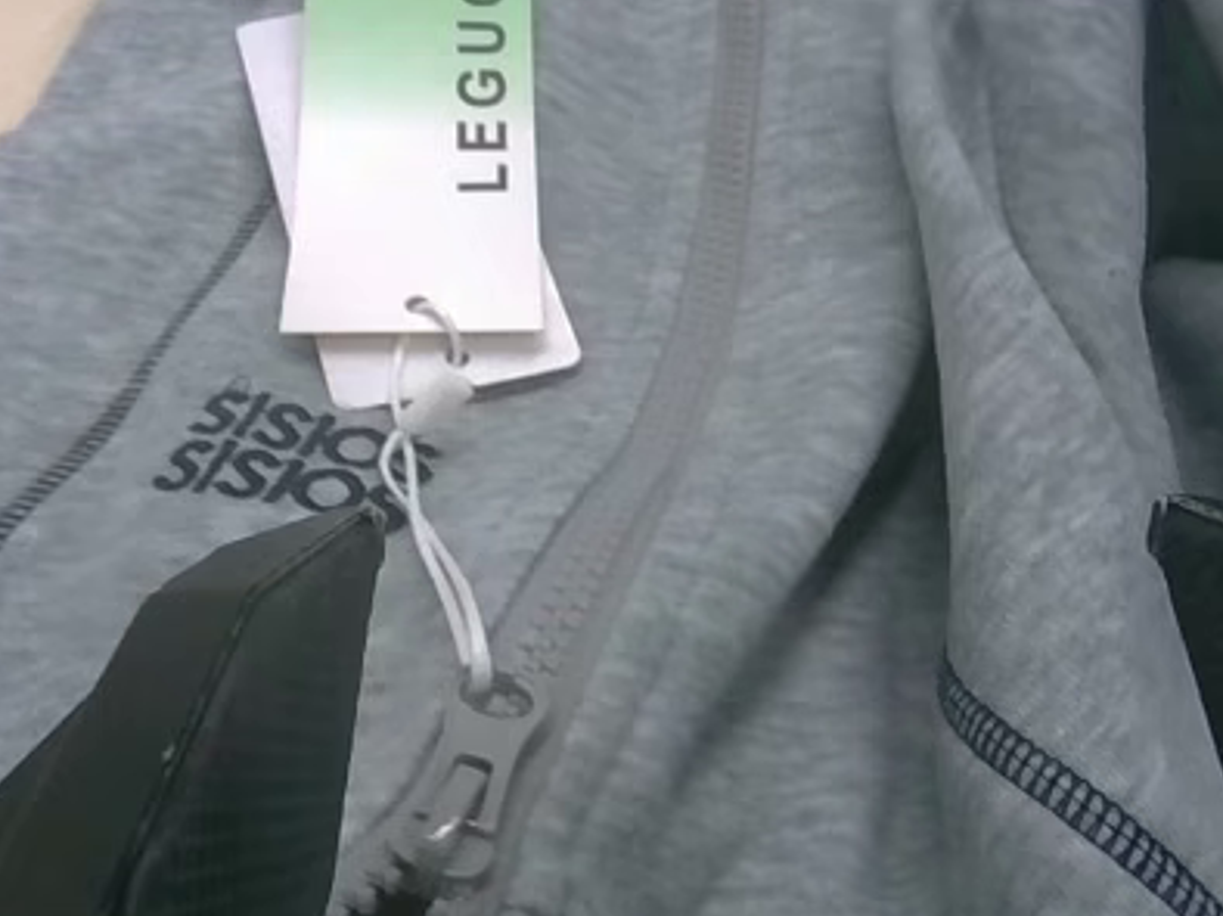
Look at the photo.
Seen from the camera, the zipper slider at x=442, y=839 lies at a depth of 5 in.
